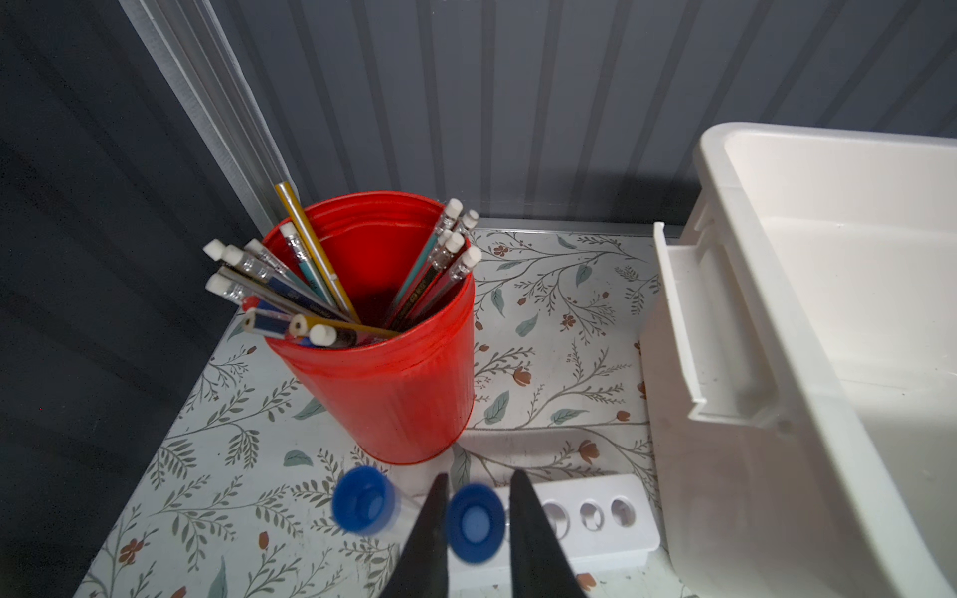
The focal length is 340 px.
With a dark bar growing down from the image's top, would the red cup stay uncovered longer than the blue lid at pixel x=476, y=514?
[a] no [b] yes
[a]
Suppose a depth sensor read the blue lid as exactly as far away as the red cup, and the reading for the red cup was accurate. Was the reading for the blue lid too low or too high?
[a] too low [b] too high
[b]
